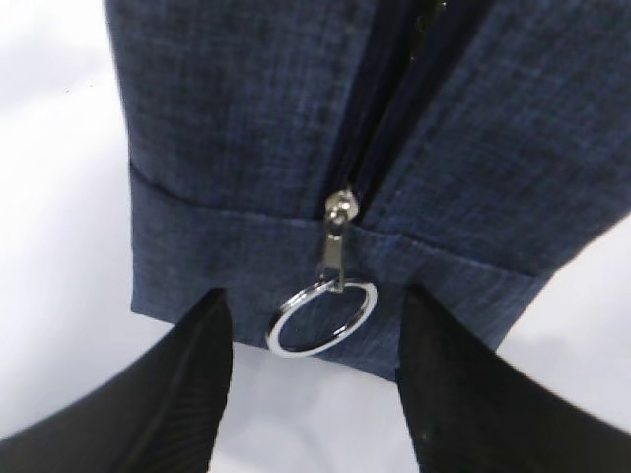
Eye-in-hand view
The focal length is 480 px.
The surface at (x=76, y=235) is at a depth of twenty-one centimetres.
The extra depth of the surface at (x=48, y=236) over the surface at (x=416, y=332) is ten centimetres.
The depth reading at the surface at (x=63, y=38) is twenty-eight centimetres.
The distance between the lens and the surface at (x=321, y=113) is nine centimetres.
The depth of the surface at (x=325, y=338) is fourteen centimetres.
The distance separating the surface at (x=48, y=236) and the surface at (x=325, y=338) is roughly thirteen centimetres.
